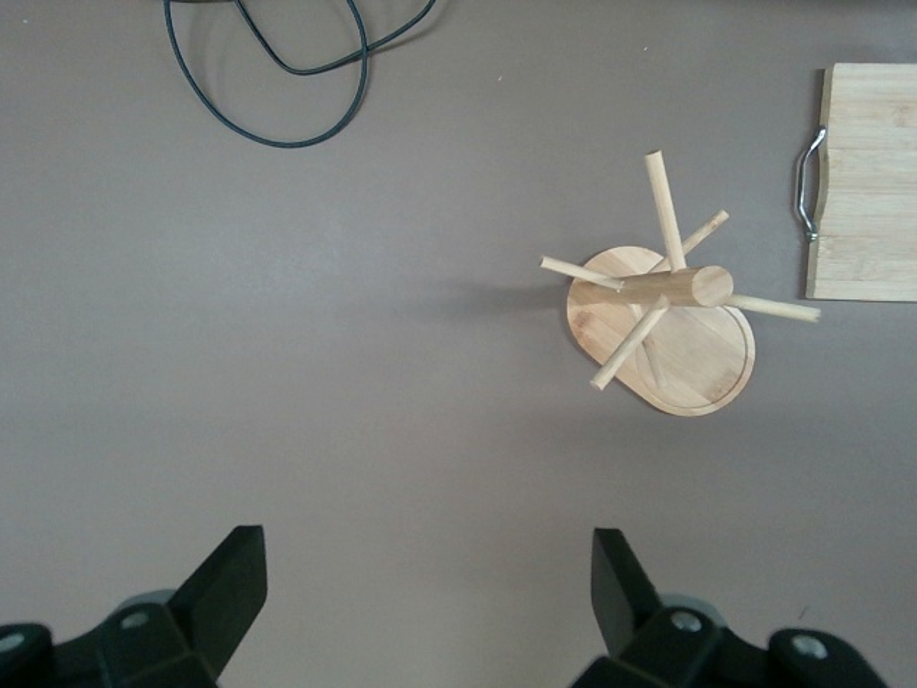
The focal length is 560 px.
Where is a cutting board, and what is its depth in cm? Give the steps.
Pixel: (864, 250)
Opposite edges: (861, 65), (861, 300)
Apparent span = 300 - 65 = 235 px
True span ≈ 23.8 cm
Depth = focal length · true span / apparent span = 560 · 23.8 / 235 = 56.7 cm
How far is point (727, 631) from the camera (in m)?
0.105
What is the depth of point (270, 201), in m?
0.610
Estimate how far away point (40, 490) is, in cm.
65.0
